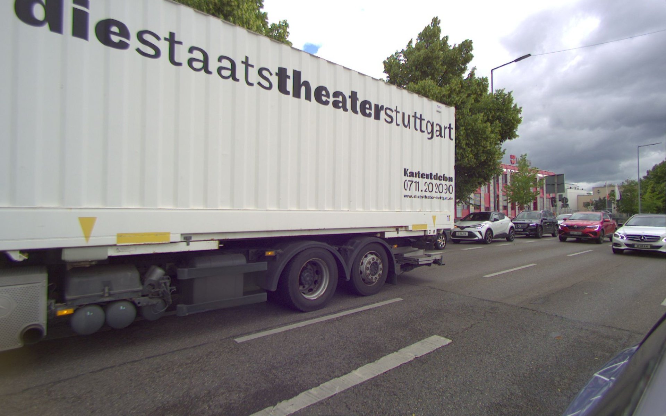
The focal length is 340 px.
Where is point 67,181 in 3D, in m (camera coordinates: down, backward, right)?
(-0.20, -3.20, -2.43)

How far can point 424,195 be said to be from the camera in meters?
6.80

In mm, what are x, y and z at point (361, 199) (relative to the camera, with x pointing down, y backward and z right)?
(-74, -5706, 543)

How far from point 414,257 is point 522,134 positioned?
15.8 meters

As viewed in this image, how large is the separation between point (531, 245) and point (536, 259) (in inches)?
176

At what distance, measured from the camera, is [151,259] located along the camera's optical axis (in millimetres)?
4390

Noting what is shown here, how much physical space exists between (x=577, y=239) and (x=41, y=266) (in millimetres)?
22113

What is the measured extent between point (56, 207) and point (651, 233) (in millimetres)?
15752

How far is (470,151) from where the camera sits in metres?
16.8

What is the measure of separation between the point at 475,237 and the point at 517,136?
23.8 ft

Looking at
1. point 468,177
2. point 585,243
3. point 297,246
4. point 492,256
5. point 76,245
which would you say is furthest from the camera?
point 468,177

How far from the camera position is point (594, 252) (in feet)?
40.3

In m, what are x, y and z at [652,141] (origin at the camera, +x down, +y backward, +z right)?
(-8.23, -47.24, 44.47)

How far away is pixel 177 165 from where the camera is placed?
12.6 ft

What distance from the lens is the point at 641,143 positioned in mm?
48096

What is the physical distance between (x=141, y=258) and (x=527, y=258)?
1053 cm

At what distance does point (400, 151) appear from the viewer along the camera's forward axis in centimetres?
638

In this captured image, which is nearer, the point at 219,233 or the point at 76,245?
the point at 76,245

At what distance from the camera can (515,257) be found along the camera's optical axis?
35.3 feet

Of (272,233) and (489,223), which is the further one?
(489,223)

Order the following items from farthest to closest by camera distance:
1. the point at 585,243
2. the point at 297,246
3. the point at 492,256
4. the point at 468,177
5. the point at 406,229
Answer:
1. the point at 468,177
2. the point at 585,243
3. the point at 492,256
4. the point at 406,229
5. the point at 297,246

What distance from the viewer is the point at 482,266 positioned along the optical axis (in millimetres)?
9015

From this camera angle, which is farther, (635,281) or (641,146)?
(641,146)
